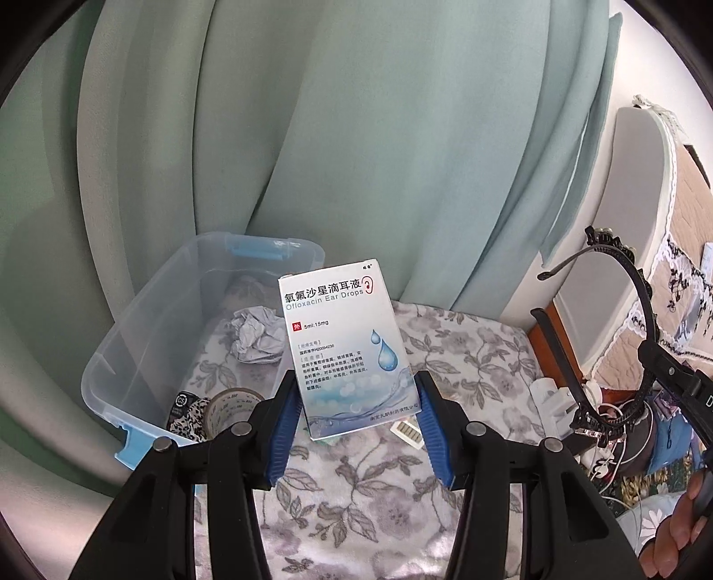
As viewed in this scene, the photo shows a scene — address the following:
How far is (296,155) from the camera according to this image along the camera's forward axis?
31.9cm

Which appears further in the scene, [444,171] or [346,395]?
[444,171]

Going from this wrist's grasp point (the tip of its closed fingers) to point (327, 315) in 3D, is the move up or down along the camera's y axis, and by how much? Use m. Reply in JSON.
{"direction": "up", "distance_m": 0.031}

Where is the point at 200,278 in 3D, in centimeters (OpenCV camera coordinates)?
(-24.2, -4.3, 37.5)

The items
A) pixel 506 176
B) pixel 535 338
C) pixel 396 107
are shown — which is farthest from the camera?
pixel 535 338

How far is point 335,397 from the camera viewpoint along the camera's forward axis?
0.104 meters

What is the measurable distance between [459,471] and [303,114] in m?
0.367

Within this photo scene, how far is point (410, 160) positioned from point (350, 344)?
331 mm

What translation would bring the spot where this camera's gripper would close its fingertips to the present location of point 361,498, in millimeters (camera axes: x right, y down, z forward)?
(7, 195, 138)

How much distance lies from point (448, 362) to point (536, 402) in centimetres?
19.1

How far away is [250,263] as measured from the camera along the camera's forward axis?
1.274 ft

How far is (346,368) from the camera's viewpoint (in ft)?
0.350

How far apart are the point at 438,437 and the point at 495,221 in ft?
1.283

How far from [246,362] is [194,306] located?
0.120 m

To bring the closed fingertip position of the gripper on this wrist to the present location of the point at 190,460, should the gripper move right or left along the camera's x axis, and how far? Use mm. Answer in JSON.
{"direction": "left", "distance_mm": 52}

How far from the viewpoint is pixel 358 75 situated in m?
0.241

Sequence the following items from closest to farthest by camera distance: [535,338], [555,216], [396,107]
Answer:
[396,107] → [555,216] → [535,338]

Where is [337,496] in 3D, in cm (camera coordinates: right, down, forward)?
(-2.1, 22.5, 26.6)

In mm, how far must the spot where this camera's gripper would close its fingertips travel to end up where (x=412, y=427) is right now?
273

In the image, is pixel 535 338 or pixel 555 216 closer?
pixel 555 216

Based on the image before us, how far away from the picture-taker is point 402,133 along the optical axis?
0.308 metres

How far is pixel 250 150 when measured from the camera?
317mm

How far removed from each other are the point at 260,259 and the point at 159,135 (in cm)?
23.5

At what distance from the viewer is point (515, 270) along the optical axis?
0.456 m

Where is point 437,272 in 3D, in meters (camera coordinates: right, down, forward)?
(0.144, -0.060, 0.465)

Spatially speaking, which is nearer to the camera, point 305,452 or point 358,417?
point 358,417

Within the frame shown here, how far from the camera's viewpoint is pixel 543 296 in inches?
19.79
